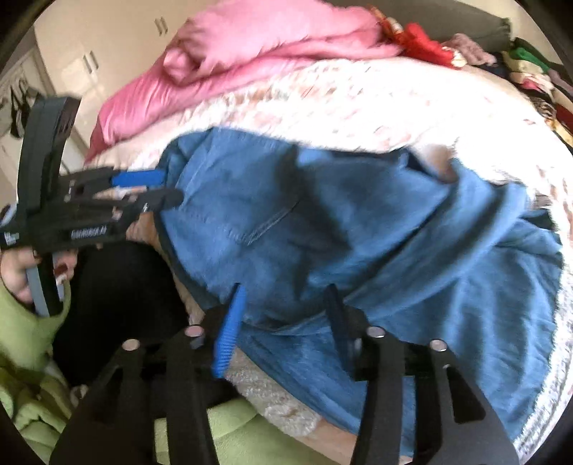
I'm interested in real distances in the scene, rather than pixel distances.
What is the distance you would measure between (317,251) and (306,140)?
0.16 meters

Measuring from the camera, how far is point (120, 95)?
0.41 meters

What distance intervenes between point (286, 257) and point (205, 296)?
2.86 inches

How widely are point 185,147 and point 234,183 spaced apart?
2.97 inches

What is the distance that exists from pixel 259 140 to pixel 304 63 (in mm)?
578

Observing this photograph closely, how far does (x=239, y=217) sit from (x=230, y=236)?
2.0 cm

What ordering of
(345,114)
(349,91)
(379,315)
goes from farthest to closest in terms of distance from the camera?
(349,91)
(345,114)
(379,315)

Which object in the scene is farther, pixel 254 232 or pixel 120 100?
pixel 120 100

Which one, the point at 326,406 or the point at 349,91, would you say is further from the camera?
the point at 349,91

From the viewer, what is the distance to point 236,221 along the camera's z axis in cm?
18.6

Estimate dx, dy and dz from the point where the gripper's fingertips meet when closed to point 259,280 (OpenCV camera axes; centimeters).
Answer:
(-2.0, -0.3, 3.0)

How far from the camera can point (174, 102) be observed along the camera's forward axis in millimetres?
476

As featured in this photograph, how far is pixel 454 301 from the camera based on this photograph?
108mm

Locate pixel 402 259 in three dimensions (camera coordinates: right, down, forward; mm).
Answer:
(77, 16, 128)

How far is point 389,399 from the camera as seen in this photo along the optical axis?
0.138 ft

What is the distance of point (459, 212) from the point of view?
4.86 inches

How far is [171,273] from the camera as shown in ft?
0.74

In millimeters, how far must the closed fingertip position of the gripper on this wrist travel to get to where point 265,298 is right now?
28

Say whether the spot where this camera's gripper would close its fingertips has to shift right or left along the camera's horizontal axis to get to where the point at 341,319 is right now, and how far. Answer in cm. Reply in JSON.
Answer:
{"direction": "right", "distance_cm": 2.3}

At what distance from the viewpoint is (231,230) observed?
182mm

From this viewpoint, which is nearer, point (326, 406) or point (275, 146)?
point (326, 406)

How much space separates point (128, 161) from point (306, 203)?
0.42 meters

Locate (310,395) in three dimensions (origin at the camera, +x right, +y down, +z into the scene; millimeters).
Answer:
(16, 102, 112)

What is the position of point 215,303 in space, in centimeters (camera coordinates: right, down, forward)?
(-5.4, 5.3, 15.9)

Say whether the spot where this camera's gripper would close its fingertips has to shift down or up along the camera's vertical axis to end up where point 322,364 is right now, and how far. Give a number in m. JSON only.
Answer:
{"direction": "down", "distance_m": 0.045}

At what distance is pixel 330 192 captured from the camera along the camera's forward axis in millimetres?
151

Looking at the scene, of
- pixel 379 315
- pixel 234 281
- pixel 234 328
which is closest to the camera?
pixel 234 328
